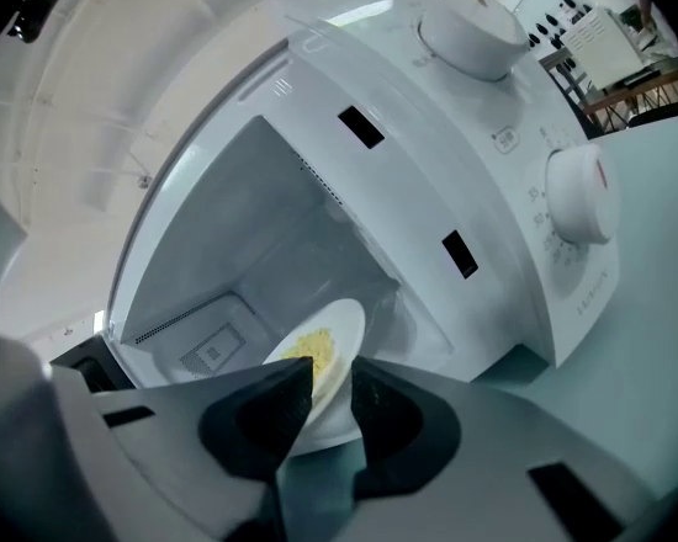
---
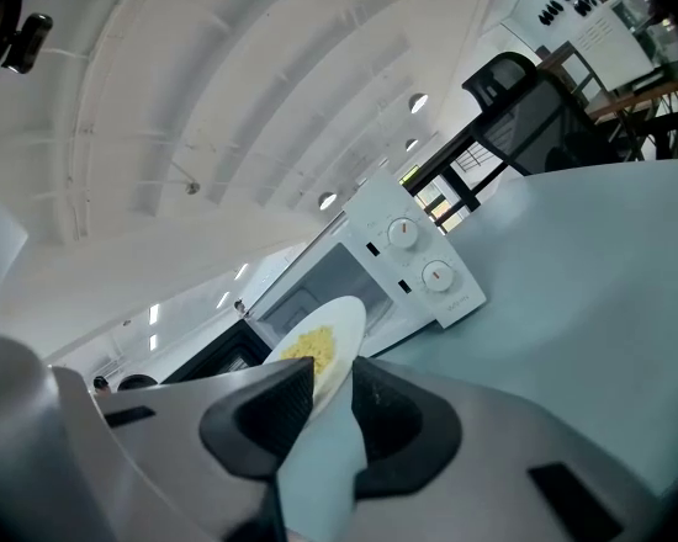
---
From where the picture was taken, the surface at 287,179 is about 427.9 cm away.
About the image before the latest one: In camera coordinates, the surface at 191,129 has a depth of 7.6 cm.
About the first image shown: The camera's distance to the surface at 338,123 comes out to 7.5 cm.
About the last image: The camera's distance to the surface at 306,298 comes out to 63.2 cm.
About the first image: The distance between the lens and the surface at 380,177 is 8.0 cm.
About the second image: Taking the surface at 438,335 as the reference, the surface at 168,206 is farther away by 210.2 cm.
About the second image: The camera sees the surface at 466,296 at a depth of 24.4 cm.
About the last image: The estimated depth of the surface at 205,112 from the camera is 172.7 cm.
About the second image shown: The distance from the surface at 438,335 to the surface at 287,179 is 488.9 cm.
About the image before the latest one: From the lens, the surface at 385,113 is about 7.1 cm away.
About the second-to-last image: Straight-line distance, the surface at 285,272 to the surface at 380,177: 32.8 cm.
